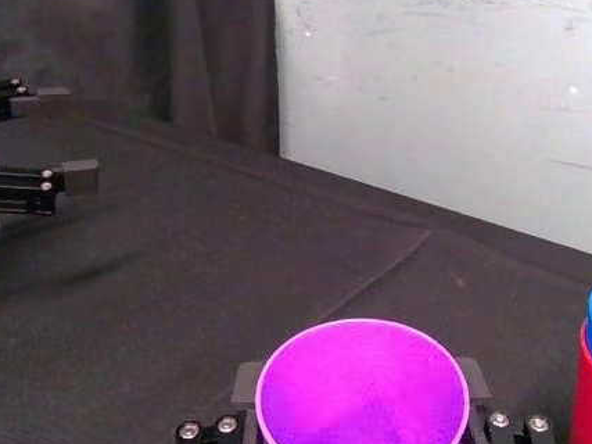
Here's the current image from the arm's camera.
Estimate the distance between the camera and the purple cup at (362, 405). Tell me briefly.
=> The camera is 18.9 centimetres from the purple cup at (362, 405).
Estimate the distance between the camera and pixel (183, 418). Tell me briefly.
=> The camera is 25.9 centimetres from pixel (183, 418).
Estimate the distance between the camera and pixel (168, 368). Tell me briefly.
=> The camera is 28.9 centimetres from pixel (168, 368).
Estimate the distance between the camera and pixel (347, 100). Tell me briefly.
=> The camera is 83.4 centimetres from pixel (347, 100).
Estimate the distance between the camera and pixel (415, 265). Tell me briefly.
=> The camera is 37.1 centimetres from pixel (415, 265).
